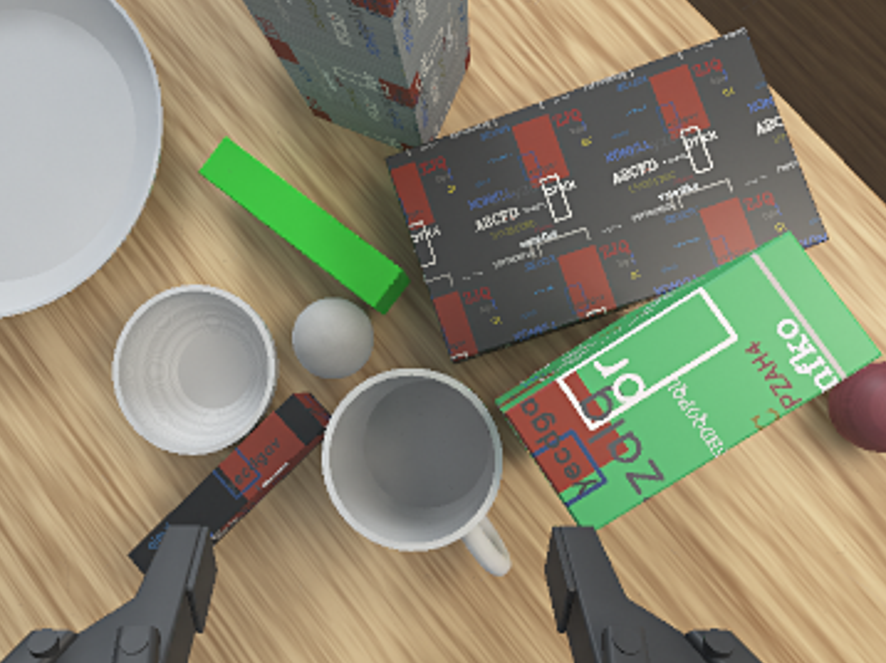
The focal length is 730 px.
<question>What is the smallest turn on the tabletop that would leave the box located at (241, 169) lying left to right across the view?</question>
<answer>38°</answer>
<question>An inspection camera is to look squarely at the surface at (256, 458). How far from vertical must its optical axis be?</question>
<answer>0°</answer>
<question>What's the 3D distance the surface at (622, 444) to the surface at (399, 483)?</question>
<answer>0.22 m</answer>
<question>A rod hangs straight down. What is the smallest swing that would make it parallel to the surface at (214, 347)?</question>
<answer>90°</answer>
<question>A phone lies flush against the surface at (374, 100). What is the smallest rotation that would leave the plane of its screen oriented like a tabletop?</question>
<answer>90°</answer>
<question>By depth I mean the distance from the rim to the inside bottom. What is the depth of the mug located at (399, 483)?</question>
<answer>0.08 m</answer>
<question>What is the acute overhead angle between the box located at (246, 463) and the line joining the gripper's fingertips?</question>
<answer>44°</answer>
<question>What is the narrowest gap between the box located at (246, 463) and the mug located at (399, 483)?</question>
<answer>0.01 m</answer>
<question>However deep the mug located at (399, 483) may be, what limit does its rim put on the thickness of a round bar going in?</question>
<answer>0.07 m</answer>
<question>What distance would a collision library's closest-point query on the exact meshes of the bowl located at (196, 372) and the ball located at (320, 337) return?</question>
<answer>0.01 m</answer>
